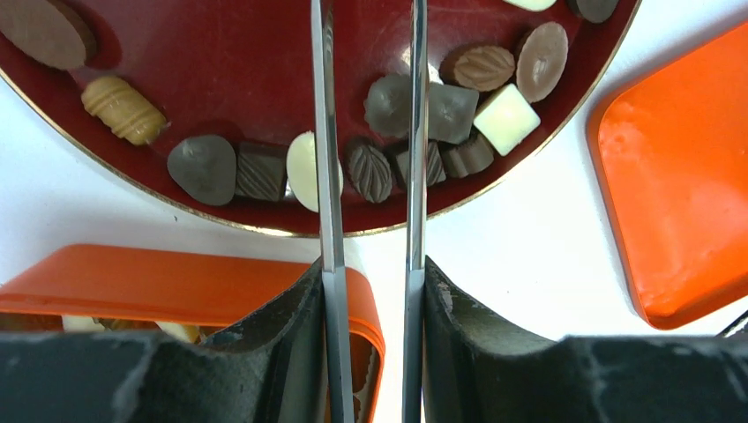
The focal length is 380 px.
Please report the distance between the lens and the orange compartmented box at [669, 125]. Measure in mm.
226 millimetres

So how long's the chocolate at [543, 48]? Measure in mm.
36 millimetres

